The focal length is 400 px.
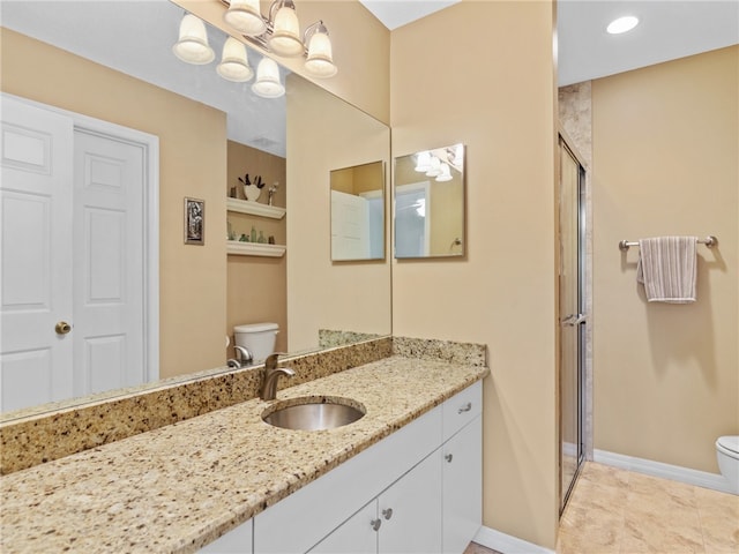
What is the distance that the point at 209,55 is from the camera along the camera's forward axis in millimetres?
1305

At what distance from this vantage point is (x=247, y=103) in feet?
4.73

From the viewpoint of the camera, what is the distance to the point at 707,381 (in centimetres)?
236

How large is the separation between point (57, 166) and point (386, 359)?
154 centimetres

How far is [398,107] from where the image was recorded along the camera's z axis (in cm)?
215

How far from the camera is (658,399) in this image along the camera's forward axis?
8.23 ft

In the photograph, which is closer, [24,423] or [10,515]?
[10,515]

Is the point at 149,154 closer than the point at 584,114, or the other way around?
the point at 149,154

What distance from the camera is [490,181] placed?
73.1 inches

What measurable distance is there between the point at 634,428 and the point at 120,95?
3.17 meters

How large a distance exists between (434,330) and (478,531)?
0.93 metres

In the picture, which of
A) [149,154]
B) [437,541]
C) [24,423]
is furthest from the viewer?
[437,541]

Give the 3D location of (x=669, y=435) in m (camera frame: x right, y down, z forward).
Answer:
(1.86, 0.98, 2.47)

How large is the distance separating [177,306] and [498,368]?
54.2 inches

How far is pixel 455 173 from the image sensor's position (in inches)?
75.9

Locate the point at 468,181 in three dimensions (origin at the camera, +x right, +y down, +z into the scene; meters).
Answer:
(0.47, -0.46, 1.91)

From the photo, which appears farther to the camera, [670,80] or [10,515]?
[670,80]

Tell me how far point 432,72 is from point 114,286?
1.76m

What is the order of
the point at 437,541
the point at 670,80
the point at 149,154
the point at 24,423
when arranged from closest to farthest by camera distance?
the point at 24,423, the point at 149,154, the point at 437,541, the point at 670,80

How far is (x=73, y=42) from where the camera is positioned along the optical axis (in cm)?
97

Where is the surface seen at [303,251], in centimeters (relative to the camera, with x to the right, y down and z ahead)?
(-29, -11, 172)

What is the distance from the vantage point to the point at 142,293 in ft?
3.66

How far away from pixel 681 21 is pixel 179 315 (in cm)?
277
